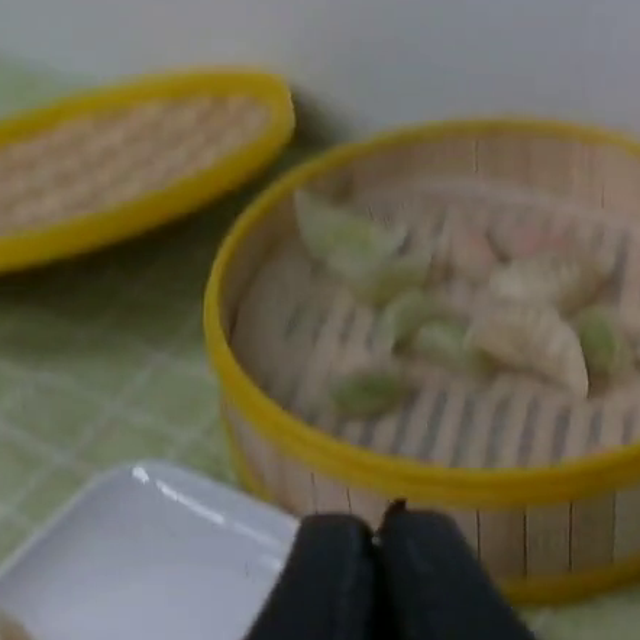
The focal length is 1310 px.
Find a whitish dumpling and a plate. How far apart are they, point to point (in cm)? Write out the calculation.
Whitish dumpling: pixel (519, 332), depth ~ 59.3 cm
Plate: pixel (133, 585), depth ~ 56.4 cm
Gap across the image ~ 20.1 cm
Depth gap = 59.3 - 56.4 = 2.9 cm
Distance = sqrt(gap across the image**2 + depth gap**2) = sqrt(20.1**2 + 2.9**2) = 20.3 cm
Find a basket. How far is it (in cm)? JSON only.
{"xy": [590, 484], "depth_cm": 49.9}
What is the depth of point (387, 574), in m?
0.101
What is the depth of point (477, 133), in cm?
69.7
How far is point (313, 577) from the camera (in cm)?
10.1
